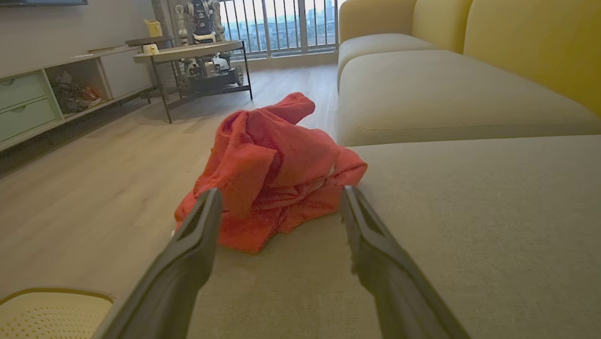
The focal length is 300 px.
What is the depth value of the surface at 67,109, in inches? Roughly 77.1 inches
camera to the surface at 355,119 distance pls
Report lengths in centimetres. Roughly 77.7 centimetres
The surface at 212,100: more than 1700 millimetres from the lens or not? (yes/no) Yes
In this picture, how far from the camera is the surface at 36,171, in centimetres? Roughly 151.3 centimetres
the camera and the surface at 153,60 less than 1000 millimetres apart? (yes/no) No
